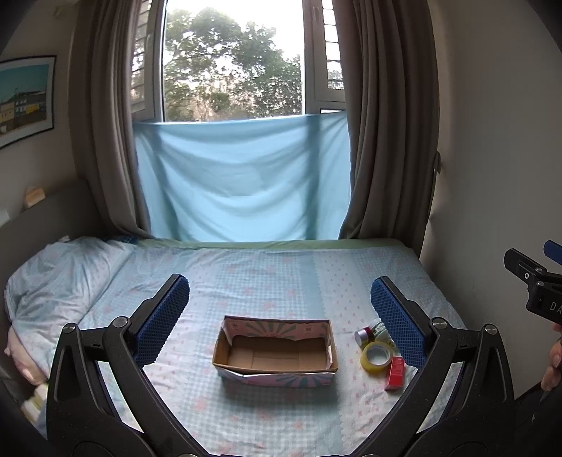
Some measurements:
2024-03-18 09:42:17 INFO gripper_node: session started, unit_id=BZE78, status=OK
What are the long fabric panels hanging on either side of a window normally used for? Blocking light and giving privacy
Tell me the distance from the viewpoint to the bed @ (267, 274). 89 centimeters
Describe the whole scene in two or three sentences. A bed with a pale checked sheet stands below a window with long grey-brown curtains and a light blue cloth hung across its lower part. An open box lies on the bed, with a few small items to its right, including a yellow ring-shaped object and a red one. Black gripper parts with blue pads reach in from the bottom of the view, and part of another black device and a hand show at the right edge.
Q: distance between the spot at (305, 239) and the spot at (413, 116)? 95 centimeters
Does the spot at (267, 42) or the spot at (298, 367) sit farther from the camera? the spot at (267, 42)
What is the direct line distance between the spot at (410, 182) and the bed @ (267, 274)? 84 centimeters
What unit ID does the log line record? BZE78
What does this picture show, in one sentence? A robotic gripper's view of a bed by a window, with an open box and several small objects lying on the sheet.
